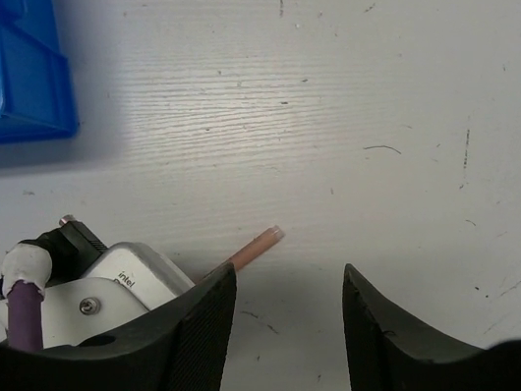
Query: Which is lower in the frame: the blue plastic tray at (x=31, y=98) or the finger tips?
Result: The finger tips
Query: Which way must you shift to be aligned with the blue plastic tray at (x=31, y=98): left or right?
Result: Left
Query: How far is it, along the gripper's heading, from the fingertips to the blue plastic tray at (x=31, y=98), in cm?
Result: 11.8 cm
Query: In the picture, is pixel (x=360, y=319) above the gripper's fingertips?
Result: No
